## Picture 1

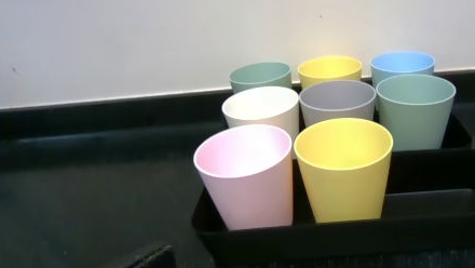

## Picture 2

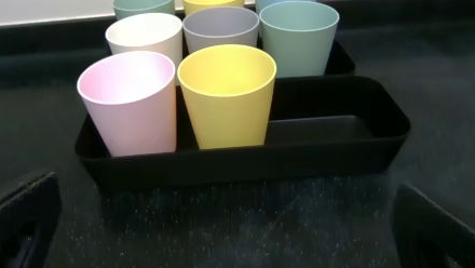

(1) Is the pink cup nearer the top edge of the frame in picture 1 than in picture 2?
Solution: no
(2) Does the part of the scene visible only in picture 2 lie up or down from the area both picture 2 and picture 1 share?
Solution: down
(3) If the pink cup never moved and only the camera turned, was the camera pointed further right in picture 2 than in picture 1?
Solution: yes
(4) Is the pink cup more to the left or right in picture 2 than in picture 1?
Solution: left
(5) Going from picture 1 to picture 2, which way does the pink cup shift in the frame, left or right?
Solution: left
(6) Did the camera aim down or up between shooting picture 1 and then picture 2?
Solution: down
